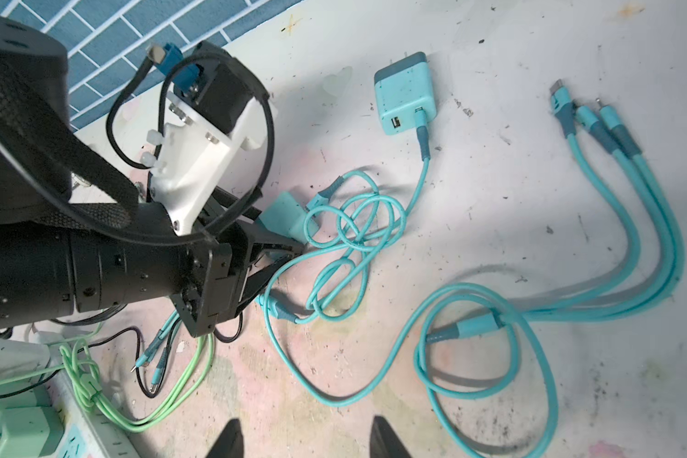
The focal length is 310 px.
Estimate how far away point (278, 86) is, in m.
0.358
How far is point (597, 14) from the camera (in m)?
0.209
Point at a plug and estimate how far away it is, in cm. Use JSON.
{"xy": [402, 83], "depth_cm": 23.9}
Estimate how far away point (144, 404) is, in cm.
30.4
